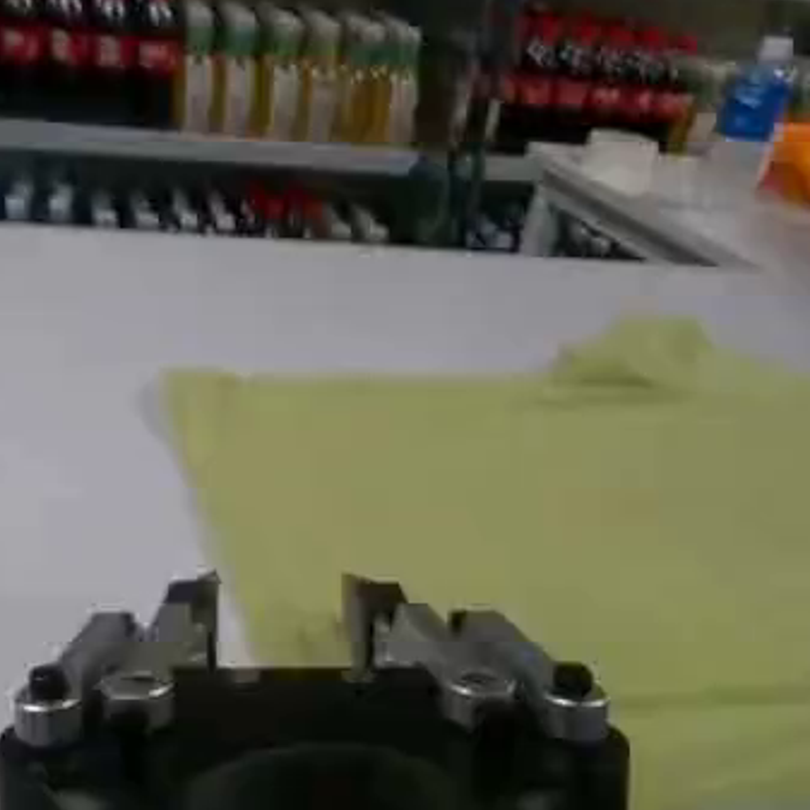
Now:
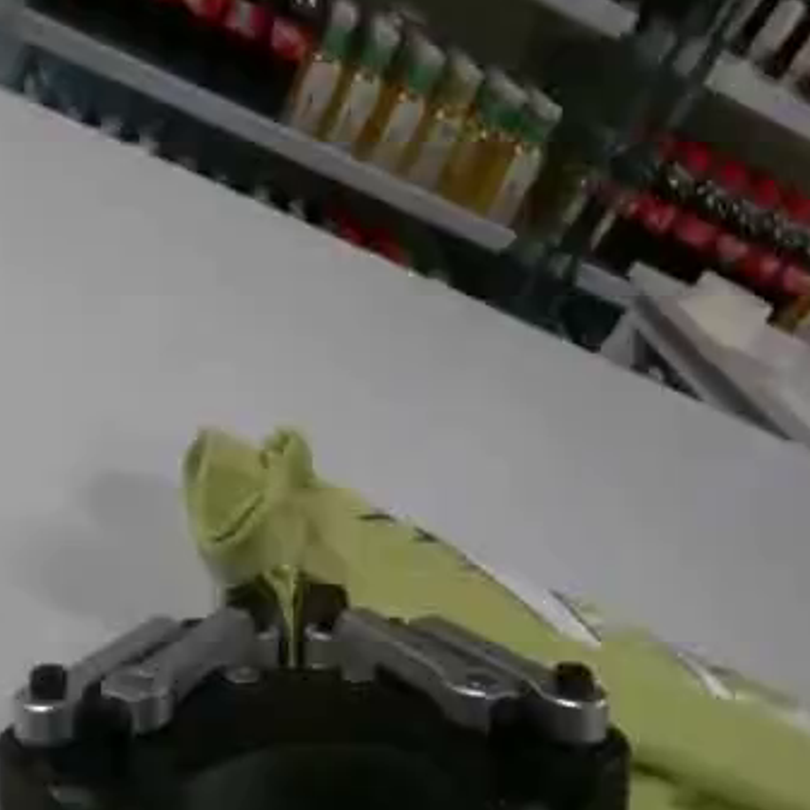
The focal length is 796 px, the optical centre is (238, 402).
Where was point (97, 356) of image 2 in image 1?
[169, 423]
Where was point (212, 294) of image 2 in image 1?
[219, 335]
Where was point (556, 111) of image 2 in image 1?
[415, 32]
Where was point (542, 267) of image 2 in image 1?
[450, 173]
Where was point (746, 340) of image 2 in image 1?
[644, 180]
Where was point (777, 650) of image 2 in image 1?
[730, 447]
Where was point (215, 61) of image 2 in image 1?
[97, 97]
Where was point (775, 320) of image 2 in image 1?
[664, 149]
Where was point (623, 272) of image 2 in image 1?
[522, 154]
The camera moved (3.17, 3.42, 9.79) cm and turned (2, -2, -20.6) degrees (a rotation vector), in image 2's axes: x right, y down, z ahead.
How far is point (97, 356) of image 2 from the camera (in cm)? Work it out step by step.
Match in image 1: (169, 423)
Lens distortion: small
Without the rotation = (169, 423) rotated by (-2, 2, 20.6) degrees = (188, 429)
Disparity in x = 188 − 97 = 91 px
Pixels from centre = 188 − 238 = -50 px
Depth = (focal length × move right − pixels from centre × move ahead) ÷ disparity = (796 × 3.17 − (-50) × 9.79) ÷ 91 = (2523.32 − (-489.5)) ÷ 91 = 3012.82 ÷ 91 = 33.1 cm
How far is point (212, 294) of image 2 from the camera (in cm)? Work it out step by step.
Match in image 1: (219, 335)
Lens distortion: small
Without the rotation = (219, 335) rotated by (-2, 2, 20.6) degrees = (266, 365)
Disparity in y = 365 − 294 = 71 px
Pixels from centre = 365 − 402 = -37 px
Depth = (focal length × move down − pixels from centre × move ahead) ÷ disparity = (796 × 3.42 − (-37) × 9.79) ÷ 71 = (2722.32 − (-362.23)) ÷ 71 = 3084.55 ÷ 71 = 43.4 cm
